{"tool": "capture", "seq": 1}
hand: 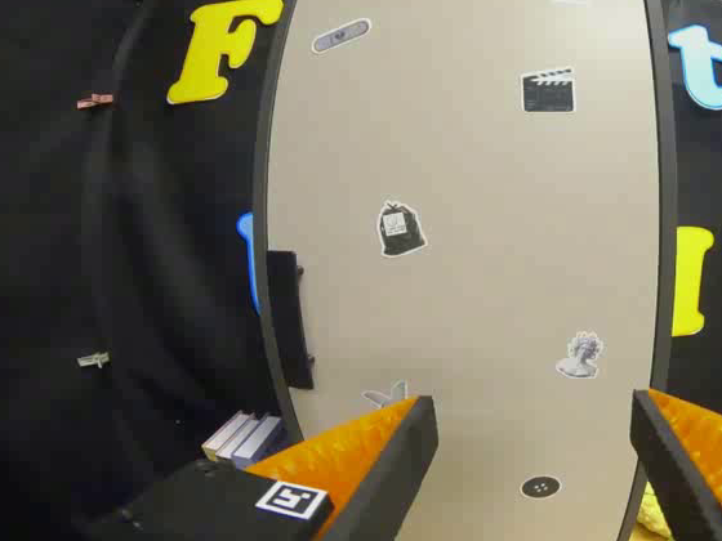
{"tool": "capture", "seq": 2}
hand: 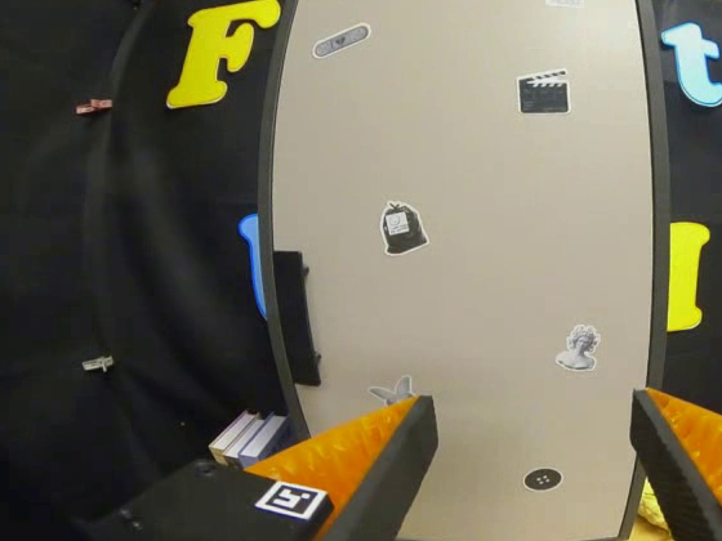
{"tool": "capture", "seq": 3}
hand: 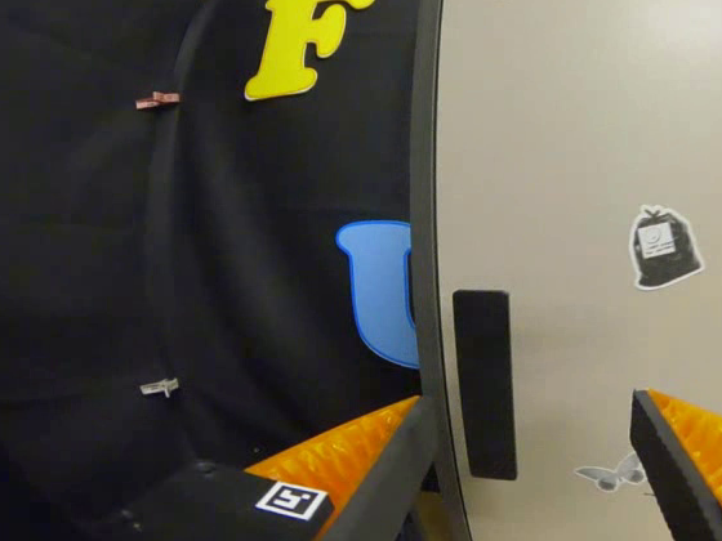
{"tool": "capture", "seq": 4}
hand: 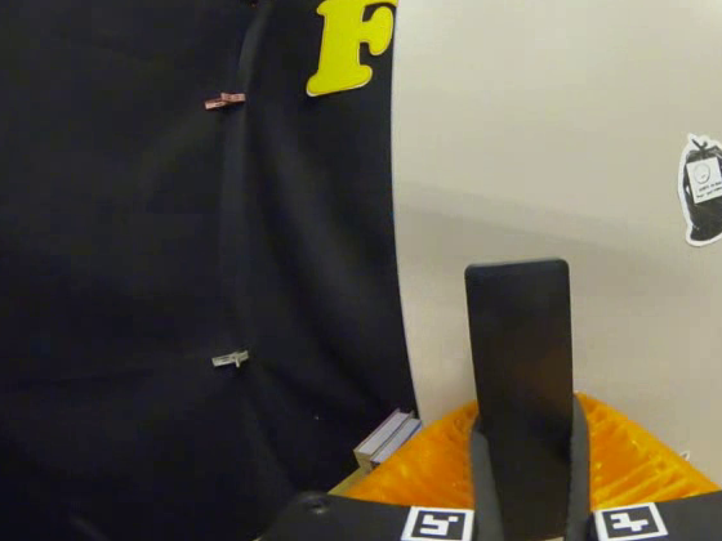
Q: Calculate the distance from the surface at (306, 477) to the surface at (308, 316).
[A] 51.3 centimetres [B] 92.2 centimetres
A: A
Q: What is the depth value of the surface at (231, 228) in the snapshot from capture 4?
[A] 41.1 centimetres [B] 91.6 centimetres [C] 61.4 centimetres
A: B
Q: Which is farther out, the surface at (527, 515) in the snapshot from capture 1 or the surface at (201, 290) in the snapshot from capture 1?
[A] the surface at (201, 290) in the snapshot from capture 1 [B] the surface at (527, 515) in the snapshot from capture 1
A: A
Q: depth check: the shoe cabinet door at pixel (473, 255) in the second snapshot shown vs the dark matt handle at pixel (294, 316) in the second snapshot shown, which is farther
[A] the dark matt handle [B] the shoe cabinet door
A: A
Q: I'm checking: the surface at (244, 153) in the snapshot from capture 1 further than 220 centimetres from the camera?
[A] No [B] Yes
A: A
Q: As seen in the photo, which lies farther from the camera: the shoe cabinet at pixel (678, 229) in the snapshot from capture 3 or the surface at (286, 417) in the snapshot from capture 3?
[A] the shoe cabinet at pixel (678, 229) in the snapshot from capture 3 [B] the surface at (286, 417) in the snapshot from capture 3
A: B
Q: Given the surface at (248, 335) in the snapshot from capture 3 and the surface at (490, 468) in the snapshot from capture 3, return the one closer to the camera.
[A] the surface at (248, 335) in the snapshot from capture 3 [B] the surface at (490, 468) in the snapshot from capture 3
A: B
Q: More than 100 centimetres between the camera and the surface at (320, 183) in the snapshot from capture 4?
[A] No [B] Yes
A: A
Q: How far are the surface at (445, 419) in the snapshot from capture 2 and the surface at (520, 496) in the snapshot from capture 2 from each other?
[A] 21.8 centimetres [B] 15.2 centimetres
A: B
